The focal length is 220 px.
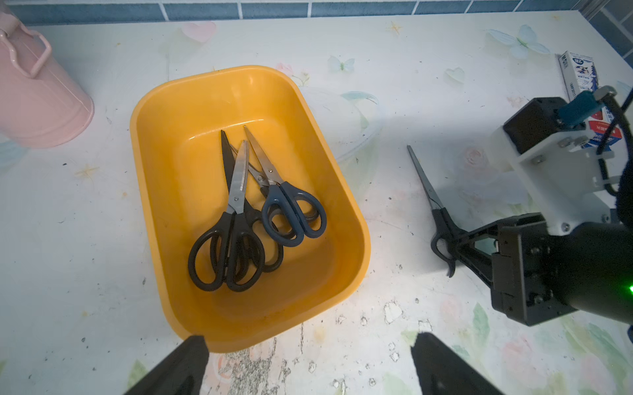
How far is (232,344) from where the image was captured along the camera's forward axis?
15.2 centimetres

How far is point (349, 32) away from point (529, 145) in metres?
0.340

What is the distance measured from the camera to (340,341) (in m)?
0.213

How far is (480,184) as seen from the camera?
0.294m

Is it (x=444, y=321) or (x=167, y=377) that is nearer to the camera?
(x=167, y=377)

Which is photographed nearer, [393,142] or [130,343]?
[130,343]

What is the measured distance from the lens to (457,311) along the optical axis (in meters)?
0.233

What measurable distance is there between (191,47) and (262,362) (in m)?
0.401

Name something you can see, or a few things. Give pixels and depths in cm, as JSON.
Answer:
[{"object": "flowered table", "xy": [394, 85], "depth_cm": 34.4}, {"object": "storage box", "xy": [192, 113], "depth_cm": 25.1}]

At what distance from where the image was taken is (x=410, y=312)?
0.228 meters

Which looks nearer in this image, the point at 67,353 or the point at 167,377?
the point at 167,377

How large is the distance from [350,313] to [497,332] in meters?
0.157

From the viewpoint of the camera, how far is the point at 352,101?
32.3 cm

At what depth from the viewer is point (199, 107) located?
0.250 m

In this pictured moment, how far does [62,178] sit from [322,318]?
31.1 centimetres

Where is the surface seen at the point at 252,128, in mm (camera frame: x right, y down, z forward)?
(-74, -95, 284)

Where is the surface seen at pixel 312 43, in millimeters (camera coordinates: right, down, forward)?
(3, -250, 361)

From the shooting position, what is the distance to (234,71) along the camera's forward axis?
238 mm
